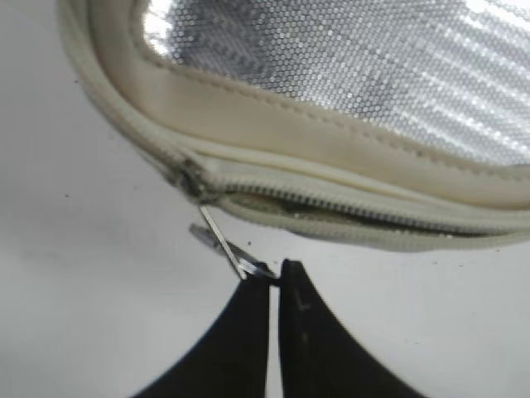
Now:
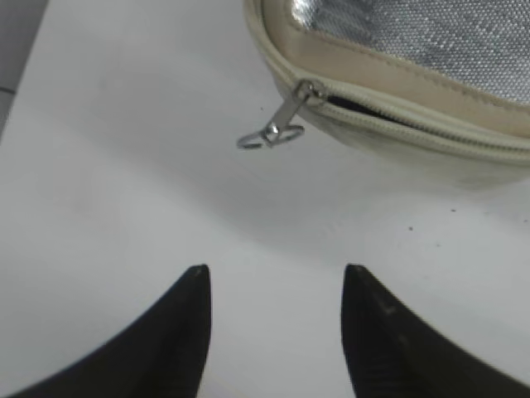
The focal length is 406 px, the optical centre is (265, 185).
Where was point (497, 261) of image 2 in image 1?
[348, 275]
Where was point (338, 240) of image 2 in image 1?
[179, 260]
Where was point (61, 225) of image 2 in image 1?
out of view
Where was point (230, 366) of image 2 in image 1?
out of view
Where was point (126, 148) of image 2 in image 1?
out of view
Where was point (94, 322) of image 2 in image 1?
out of view
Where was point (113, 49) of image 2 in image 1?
out of view
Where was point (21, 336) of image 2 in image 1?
out of view
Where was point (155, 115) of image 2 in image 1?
out of view
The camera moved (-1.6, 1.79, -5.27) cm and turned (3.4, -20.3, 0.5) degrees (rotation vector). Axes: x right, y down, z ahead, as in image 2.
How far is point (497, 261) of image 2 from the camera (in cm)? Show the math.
Match in image 1: (348, 275)
Lens distortion: small
Corrected for the turn = (348, 275) rotated by (-3.4, 20.3, -0.5) degrees = (521, 316)
Parallax in y = 316 - 261 = 55 px
Pixels from centre = 316 - 185 = 131 px
Depth = (focal length · move down - pixels from centre · move ahead) / parallax = (406 · 1.79 - 131 · (-5.27)) / 55 = (726.74 - (-690.37)) / 55 = 1417.11 / 55 = 25.8 cm
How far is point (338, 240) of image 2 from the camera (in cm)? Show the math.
Match in image 1: (179, 260)
Lens distortion: small
Corrected for the turn = (179, 260) rotated by (-3.4, 20.3, -0.5) degrees = (325, 285)
Parallax in y = 285 - 240 = 45 px
Pixels from centre = 285 - 185 = 100 px
Depth = (focal length · move down - pixels from centre · move ahead) / parallax = (406 · 1.79 - 100 · (-5.27)) / 45 = (726.74 - (-527)) / 45 = 1253.74 / 45 = 27.9 cm
